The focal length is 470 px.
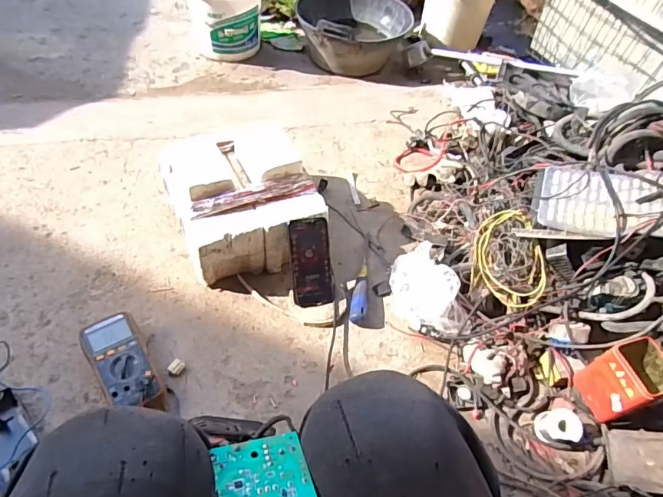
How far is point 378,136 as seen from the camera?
131.6 cm

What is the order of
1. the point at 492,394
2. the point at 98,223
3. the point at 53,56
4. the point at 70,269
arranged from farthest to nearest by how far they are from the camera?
the point at 53,56, the point at 98,223, the point at 70,269, the point at 492,394

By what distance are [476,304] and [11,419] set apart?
2.669 ft

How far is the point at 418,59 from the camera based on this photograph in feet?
5.194

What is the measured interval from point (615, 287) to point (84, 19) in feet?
6.113

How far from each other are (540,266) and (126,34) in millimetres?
1562

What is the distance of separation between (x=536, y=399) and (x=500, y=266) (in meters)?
0.256

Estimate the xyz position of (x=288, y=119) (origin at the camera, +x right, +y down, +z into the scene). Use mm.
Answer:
(-123, -361, 1335)

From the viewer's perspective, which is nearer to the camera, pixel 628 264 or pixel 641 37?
pixel 628 264

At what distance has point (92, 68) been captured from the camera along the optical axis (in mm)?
1527

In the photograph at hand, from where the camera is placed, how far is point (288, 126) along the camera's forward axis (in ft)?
4.319

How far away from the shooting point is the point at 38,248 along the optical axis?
94.4 cm

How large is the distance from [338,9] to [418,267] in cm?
118.4

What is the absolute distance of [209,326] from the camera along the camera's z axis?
2.824ft

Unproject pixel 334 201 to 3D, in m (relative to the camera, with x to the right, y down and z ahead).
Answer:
(0.007, -0.112, 1.133)

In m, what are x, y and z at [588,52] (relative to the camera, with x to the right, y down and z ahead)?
(0.742, -0.567, 1.424)

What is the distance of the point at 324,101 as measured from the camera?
1448 millimetres

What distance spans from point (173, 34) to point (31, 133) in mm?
677

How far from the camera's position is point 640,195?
34.54 inches

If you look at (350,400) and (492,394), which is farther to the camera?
(492,394)

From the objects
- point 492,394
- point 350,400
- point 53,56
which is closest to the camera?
point 350,400

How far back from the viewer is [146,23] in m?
1.708

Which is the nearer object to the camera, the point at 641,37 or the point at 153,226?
the point at 153,226
